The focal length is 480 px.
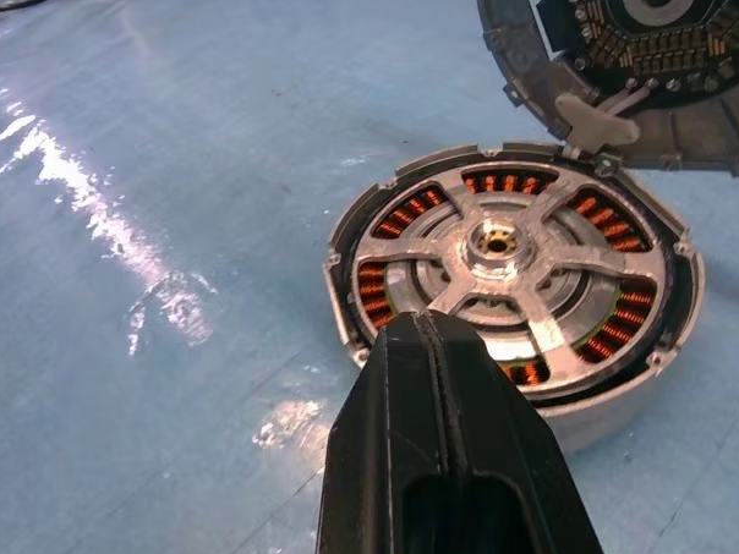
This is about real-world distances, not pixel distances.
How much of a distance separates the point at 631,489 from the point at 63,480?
16.2 centimetres

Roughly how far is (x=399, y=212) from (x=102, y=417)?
11.9 centimetres

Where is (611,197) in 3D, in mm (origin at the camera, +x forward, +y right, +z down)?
(140, 70, -23)

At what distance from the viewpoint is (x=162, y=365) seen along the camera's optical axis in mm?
168

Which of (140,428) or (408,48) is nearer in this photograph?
(140,428)

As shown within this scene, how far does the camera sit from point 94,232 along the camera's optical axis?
224 millimetres

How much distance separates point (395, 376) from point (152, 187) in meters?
0.210

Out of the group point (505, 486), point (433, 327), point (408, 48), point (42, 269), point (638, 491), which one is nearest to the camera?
point (505, 486)

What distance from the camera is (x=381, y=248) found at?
143mm

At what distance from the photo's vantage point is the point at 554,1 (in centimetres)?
12.6

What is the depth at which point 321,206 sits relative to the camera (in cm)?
21.1

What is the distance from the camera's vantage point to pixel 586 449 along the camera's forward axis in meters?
0.129

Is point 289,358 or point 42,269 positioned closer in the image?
point 289,358

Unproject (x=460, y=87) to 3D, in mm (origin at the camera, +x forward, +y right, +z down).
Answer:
(256, 49, -101)

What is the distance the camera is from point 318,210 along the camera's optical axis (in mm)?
209

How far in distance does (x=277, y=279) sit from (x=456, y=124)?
0.394 ft

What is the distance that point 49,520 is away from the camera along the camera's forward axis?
0.139 meters

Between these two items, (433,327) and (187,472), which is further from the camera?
(187,472)

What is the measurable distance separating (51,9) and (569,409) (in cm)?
58.0

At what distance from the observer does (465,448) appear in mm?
62

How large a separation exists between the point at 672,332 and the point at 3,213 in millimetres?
299

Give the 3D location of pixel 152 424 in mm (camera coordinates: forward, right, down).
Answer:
(154, -70, 48)

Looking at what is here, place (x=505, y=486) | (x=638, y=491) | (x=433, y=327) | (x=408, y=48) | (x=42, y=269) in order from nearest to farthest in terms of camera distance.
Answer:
(x=505, y=486) < (x=433, y=327) < (x=638, y=491) < (x=42, y=269) < (x=408, y=48)
